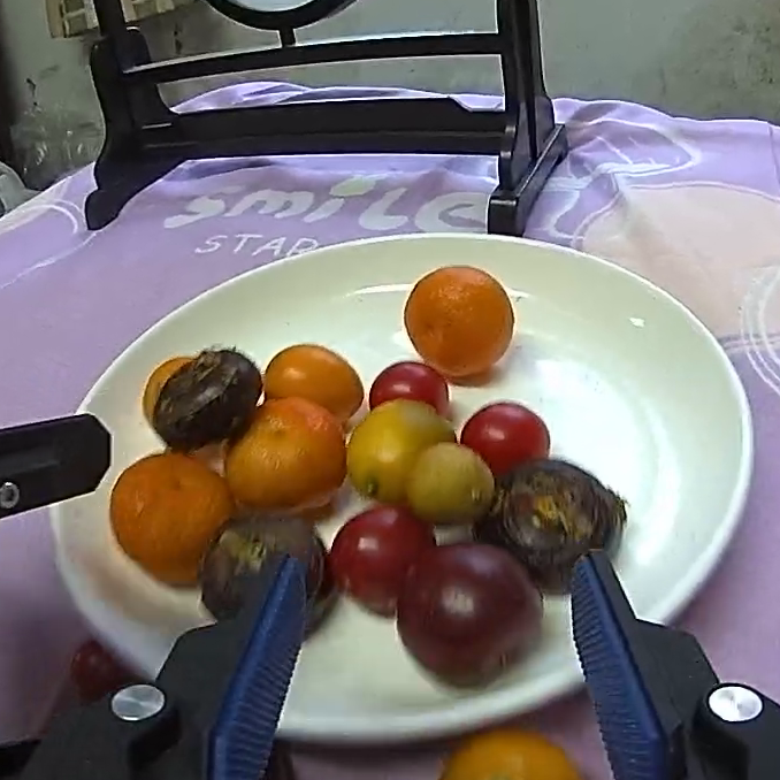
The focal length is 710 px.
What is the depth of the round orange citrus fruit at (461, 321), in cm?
29.0
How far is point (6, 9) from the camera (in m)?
1.23
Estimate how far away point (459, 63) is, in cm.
103.4
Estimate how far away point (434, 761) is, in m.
0.18
